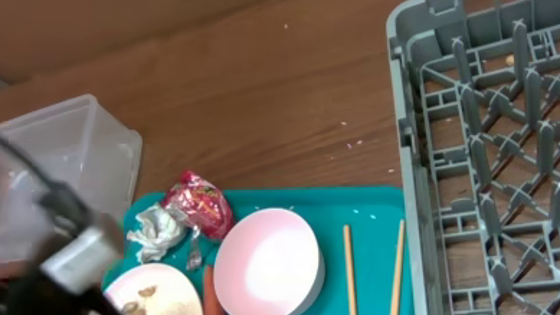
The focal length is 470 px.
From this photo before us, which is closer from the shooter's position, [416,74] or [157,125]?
[416,74]

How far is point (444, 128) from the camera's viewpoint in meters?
0.493

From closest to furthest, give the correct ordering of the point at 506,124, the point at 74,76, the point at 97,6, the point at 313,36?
the point at 506,124, the point at 313,36, the point at 97,6, the point at 74,76

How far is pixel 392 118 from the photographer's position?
0.533 m

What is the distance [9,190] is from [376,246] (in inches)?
26.40

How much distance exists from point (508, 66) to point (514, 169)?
0.119 meters

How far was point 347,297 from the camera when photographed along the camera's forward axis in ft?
1.490

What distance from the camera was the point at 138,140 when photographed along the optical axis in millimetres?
722

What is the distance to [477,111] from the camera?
42.1cm

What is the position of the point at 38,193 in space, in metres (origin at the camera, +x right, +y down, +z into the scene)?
(-0.397, 0.060, 0.785)

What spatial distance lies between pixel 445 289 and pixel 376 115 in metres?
0.228

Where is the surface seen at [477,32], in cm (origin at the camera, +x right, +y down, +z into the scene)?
(20.7, -13.1, 48.8)

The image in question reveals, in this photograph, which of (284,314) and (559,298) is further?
(284,314)

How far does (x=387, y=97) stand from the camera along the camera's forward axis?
550mm

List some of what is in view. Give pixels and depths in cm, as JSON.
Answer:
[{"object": "red wrapper", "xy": [197, 203], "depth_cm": 57.0}]

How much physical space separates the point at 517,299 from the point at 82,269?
1.092 ft

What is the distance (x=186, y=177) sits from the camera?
1.946 feet

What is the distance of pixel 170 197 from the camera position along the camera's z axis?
0.585 meters
